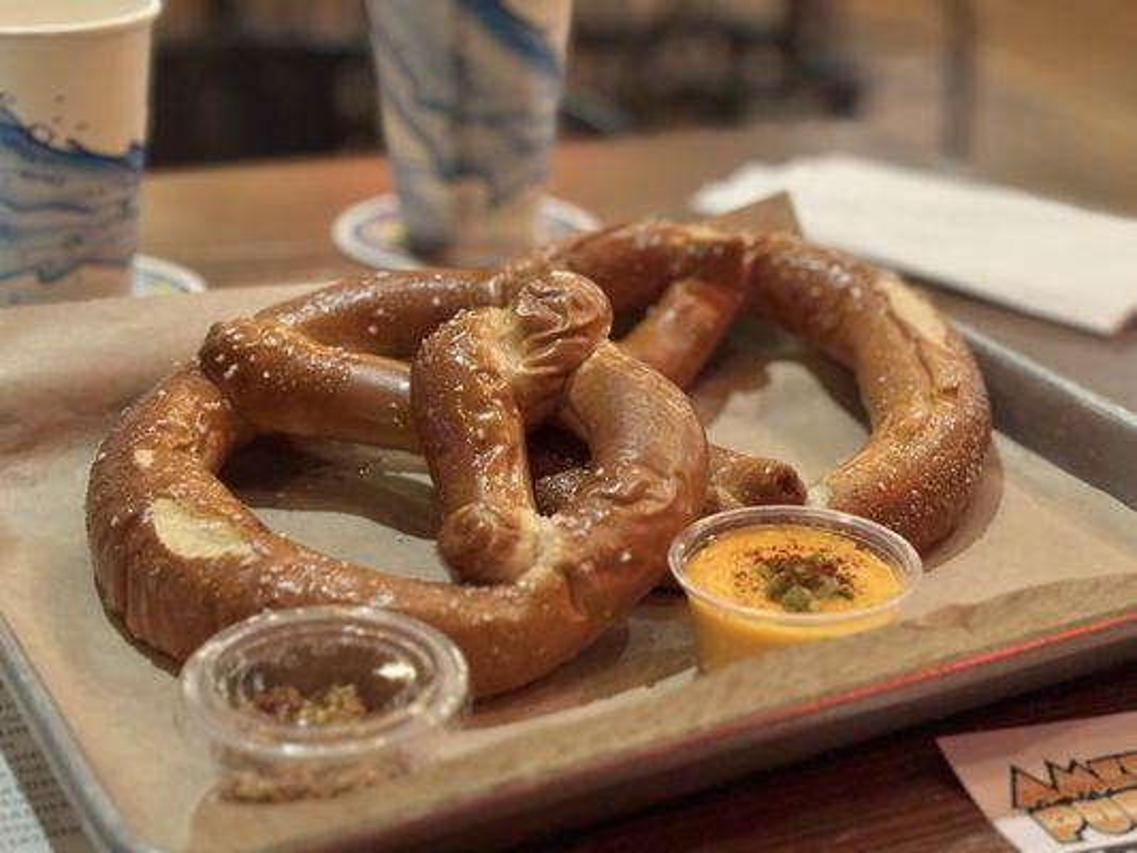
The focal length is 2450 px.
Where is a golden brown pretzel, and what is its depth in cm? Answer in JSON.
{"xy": [468, 393], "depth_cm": 68.1}
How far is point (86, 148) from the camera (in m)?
0.828
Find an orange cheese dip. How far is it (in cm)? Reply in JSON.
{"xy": [783, 589], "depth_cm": 65.1}
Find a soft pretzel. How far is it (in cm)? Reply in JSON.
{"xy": [685, 338], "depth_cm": 80.6}
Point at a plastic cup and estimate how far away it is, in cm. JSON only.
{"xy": [314, 666], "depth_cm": 60.7}
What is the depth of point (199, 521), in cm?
65.9
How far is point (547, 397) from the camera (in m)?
0.699
